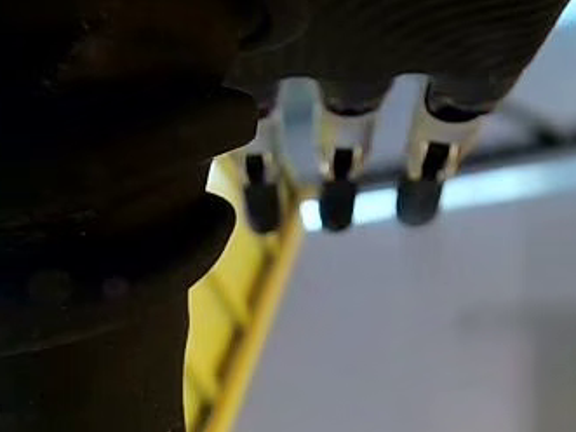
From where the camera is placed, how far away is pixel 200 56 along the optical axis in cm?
6.4

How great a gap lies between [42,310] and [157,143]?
0.069 feet

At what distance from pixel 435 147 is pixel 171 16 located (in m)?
0.112

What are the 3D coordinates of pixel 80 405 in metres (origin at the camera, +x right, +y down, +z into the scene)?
(-0.025, 0.023, 0.061)

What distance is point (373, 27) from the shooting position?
84 millimetres

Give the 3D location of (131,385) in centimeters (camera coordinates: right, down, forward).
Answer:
(-2.0, 2.1, 6.4)

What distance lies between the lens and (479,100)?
11.9 cm

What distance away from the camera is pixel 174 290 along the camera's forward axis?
6.1 centimetres

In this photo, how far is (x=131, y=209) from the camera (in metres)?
0.059

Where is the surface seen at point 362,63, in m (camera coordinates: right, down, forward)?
(0.012, -0.025, 0.092)

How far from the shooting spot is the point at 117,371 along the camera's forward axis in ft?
0.203

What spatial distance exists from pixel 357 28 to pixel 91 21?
4.4 cm

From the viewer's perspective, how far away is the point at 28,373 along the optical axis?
0.058 meters

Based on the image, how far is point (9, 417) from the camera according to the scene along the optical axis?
0.194ft

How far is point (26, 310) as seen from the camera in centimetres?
5.1

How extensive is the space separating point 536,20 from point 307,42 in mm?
36

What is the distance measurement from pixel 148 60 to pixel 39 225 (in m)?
0.021
